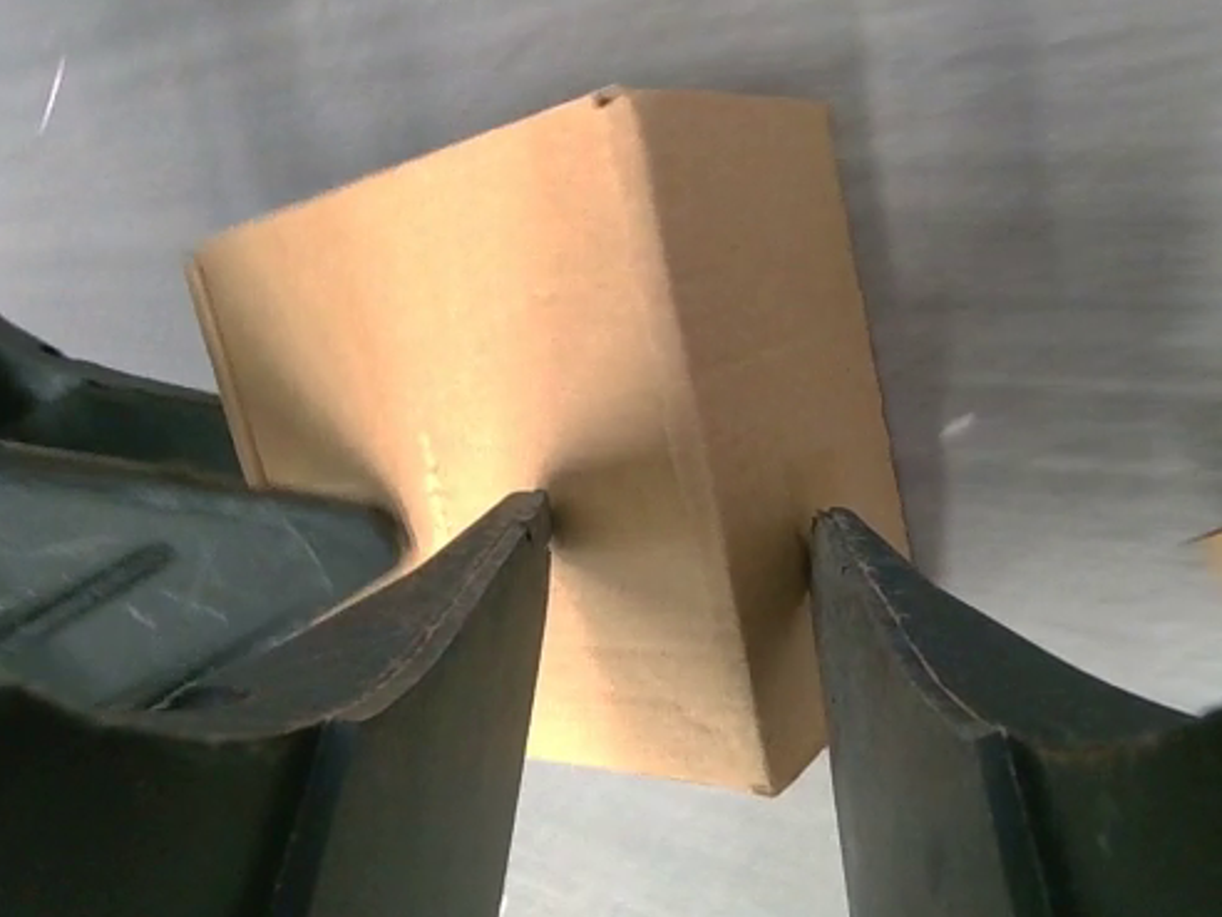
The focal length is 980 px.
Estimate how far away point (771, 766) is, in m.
0.142
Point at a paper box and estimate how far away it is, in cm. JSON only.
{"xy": [570, 383], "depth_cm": 14.2}
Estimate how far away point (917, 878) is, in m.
0.078
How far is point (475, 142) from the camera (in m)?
0.141
